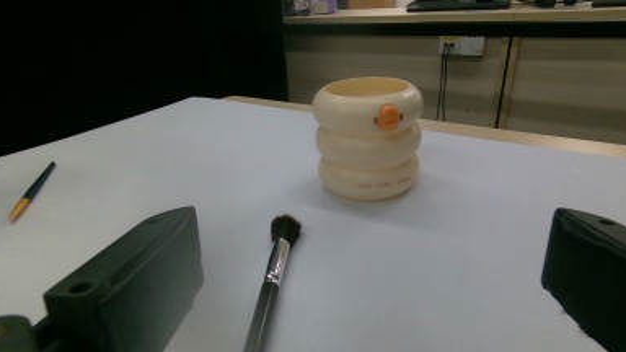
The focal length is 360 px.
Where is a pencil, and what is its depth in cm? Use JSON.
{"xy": [31, 193], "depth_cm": 39.0}
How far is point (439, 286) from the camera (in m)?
0.245
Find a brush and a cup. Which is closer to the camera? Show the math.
Brush: at (266, 297), depth: about 23.2 cm
Cup: at (369, 137), depth: about 31.1 cm
Depths: 23.2 < 31.1
Answer: brush
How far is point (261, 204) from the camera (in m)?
0.353
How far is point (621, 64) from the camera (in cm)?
123.1
